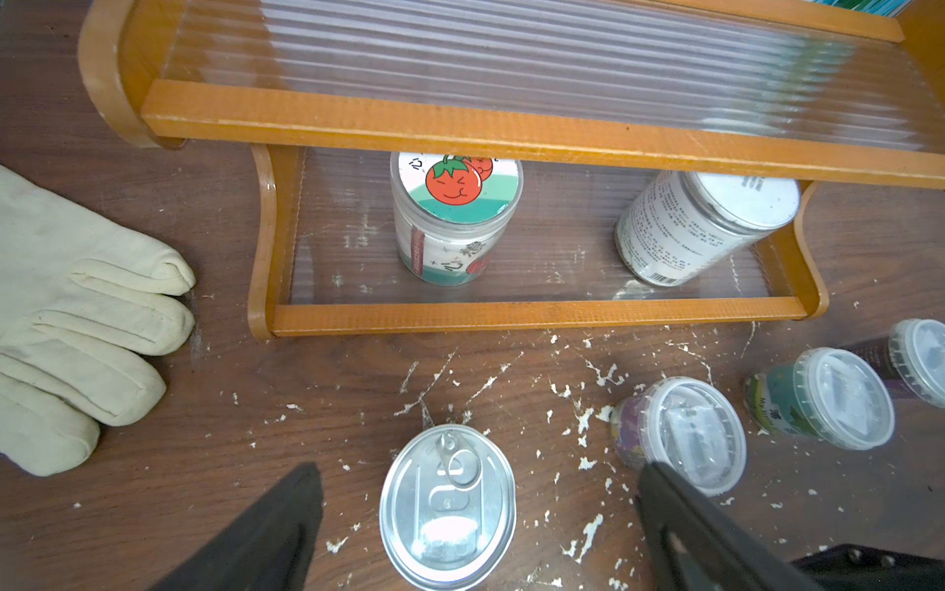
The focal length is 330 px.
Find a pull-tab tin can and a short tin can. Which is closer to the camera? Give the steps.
Pull-tab tin can: at (448, 495), depth ≈ 18.4 cm
Short tin can: at (694, 216), depth ≈ 23.4 cm
Compare the depths: 18.4 < 23.4
Closer: pull-tab tin can
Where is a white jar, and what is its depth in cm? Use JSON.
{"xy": [457, 195], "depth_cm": 19.9}
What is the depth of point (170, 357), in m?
0.235
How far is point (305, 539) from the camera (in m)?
0.093
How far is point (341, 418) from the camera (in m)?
0.241
